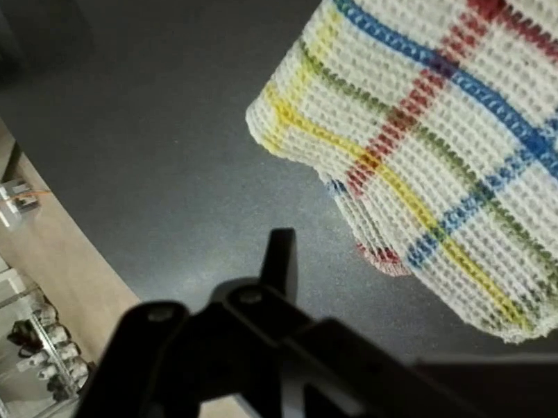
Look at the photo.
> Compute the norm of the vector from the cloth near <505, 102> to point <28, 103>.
460 millimeters
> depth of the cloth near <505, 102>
166 millimeters
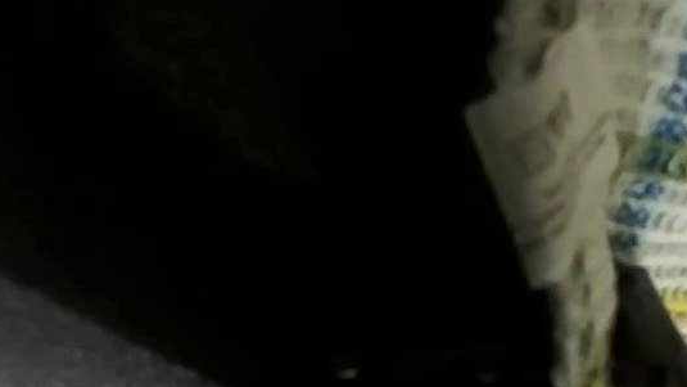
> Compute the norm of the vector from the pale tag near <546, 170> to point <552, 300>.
22 millimeters
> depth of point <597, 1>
133 millimeters
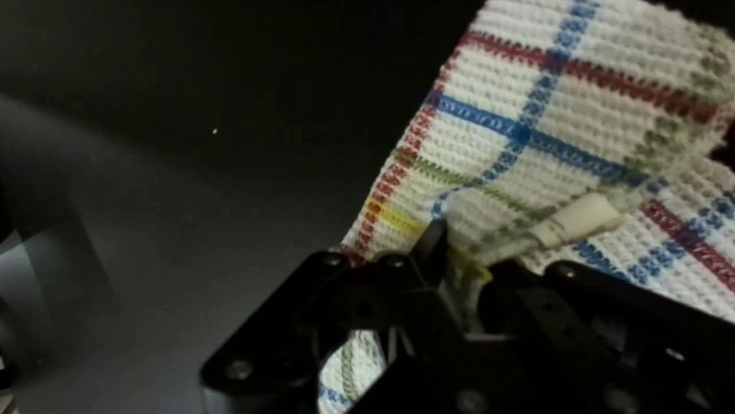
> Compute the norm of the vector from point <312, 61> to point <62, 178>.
332 millimeters
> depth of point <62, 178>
427 millimeters
